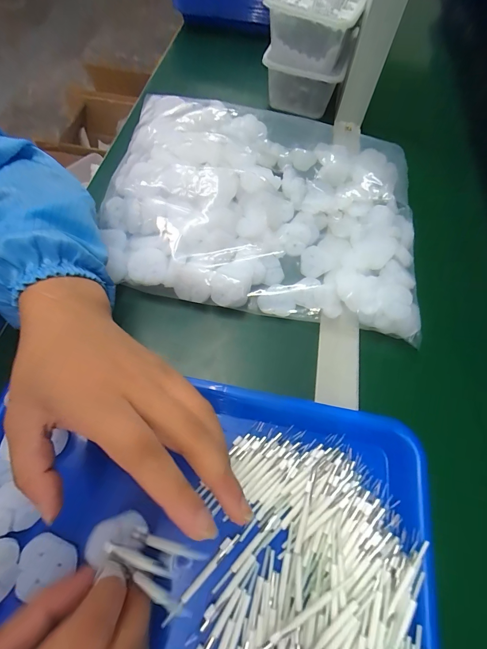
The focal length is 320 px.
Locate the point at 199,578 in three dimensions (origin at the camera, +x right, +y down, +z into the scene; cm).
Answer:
(-3.0, 17.7, 21.8)

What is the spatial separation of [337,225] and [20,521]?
0.40m

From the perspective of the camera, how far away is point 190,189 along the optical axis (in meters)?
0.32

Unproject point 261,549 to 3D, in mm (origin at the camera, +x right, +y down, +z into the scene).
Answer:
(14, 163, 227)

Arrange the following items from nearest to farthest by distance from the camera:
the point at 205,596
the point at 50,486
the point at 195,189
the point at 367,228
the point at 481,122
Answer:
the point at 50,486
the point at 205,596
the point at 195,189
the point at 367,228
the point at 481,122

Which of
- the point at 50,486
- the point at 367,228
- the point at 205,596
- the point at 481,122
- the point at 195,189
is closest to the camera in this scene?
the point at 50,486

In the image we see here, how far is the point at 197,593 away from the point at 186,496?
0.373ft

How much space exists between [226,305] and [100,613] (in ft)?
0.77

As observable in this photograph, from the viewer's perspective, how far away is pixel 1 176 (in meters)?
0.27

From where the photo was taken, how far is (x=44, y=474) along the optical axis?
18.5 centimetres

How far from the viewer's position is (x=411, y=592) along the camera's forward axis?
202 mm

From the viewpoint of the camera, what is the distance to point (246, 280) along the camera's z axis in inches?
12.19

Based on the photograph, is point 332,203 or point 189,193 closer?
point 189,193

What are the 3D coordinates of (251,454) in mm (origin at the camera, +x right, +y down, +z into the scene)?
(7, 105, 253)

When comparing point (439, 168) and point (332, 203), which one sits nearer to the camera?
point (332, 203)

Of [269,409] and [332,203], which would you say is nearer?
[269,409]

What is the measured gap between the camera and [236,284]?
309 mm

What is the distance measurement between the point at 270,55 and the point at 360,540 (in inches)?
21.62

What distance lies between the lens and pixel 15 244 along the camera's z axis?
22.3cm

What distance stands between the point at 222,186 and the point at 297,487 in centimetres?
30.1

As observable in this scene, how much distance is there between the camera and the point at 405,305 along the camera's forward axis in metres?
0.30

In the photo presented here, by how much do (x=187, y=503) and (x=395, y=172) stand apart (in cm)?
45.8

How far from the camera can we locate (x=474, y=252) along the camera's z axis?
0.76m
